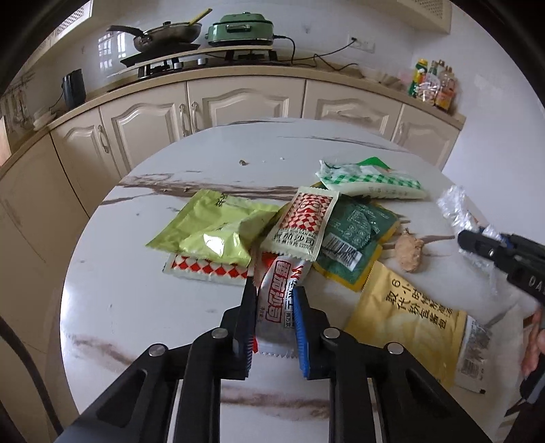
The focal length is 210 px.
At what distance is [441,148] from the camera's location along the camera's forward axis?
737 millimetres

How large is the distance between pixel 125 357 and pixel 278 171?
0.721 ft

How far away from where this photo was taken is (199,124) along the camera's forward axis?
66.8 centimetres

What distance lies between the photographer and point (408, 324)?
11.4 cm

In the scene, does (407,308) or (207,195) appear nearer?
(407,308)

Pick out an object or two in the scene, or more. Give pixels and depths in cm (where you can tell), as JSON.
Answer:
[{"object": "clear wrapper", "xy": [456, 208]}, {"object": "dark green packet", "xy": [354, 239], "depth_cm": 15.9}, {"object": "red-and-white sachet", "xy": [278, 307], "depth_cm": 11.4}, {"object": "red-checked sachet", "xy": [303, 222], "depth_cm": 15.5}, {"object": "green-checked white bag", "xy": [371, 181], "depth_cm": 20.2}, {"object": "round white marble table", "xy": [136, 307], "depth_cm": 11.7}]

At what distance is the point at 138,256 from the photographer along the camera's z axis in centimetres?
14.4

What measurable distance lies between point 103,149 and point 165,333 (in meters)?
0.979

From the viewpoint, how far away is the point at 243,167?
230mm

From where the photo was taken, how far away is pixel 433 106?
0.593 meters

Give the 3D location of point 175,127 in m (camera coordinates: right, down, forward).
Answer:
(-0.368, -0.413, 0.660)

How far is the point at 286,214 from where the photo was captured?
16.4cm

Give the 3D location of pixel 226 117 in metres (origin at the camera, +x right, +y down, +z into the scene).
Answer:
(-0.170, -0.429, 0.660)

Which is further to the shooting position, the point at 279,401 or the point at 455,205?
the point at 455,205

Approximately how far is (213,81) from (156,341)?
0.748m

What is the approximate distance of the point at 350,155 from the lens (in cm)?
27.3

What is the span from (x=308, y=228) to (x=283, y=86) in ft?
2.183

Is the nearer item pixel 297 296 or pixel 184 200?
pixel 297 296
